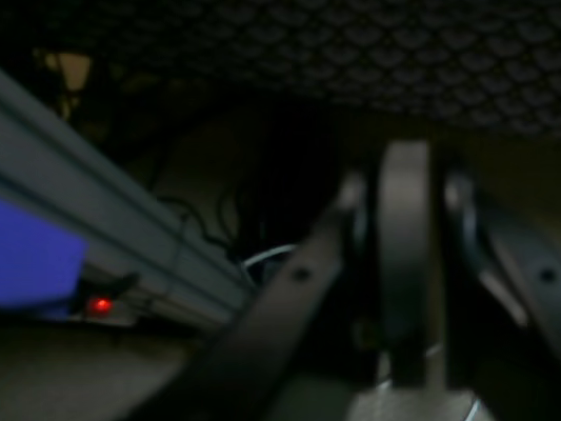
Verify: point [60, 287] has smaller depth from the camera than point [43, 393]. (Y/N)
Y
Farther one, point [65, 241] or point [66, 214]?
point [66, 214]
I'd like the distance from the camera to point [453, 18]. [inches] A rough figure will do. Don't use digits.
sixteen inches
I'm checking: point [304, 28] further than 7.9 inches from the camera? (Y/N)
Y
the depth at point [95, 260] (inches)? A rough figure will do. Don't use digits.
fifteen inches
